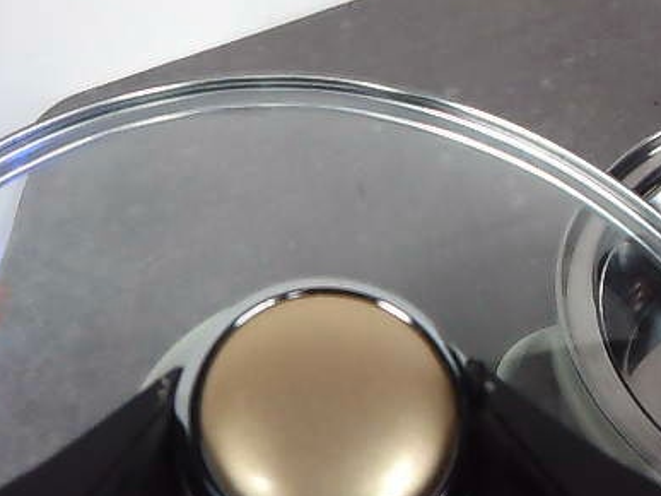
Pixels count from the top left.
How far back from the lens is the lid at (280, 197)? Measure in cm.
Somewhere near 59.0 cm.
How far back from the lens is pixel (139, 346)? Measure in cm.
Somewhere near 55.2 cm.
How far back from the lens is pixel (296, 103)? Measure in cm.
Somewhere near 21.8 cm.
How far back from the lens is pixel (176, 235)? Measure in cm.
Somewhere near 61.2 cm.
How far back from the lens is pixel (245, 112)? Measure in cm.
Somewhere near 21.7 cm.
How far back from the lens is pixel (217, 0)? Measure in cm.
Somewhere near 80.6 cm.
